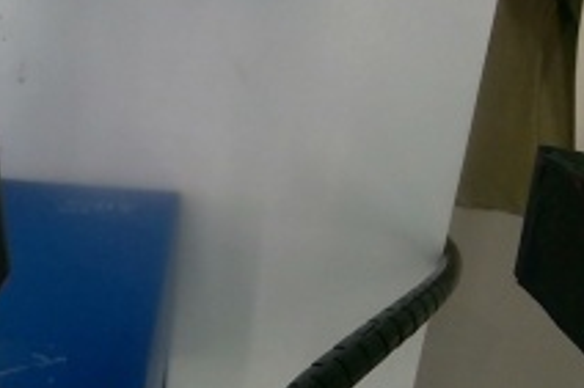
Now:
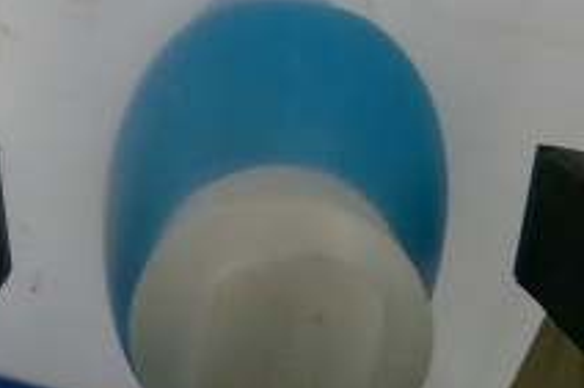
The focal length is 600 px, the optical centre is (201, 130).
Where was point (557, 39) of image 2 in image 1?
out of view
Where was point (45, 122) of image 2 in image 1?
out of view
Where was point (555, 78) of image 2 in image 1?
out of view
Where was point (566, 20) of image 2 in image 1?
out of view
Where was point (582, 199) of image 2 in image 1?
on the gripper
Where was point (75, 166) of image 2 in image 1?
out of view
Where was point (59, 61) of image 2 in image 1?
out of view
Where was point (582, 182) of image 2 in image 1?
on the gripper
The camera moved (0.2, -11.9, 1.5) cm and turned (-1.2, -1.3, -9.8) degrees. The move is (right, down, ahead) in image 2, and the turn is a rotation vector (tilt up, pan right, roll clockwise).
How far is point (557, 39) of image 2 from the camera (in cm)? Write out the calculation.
In image 1: out of view, so can't triangulate
Estimated depth ≈ 23.3 cm
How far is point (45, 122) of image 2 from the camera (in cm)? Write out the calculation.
In image 1: out of view, so can't triangulate
Estimated depth ≈ 25.9 cm
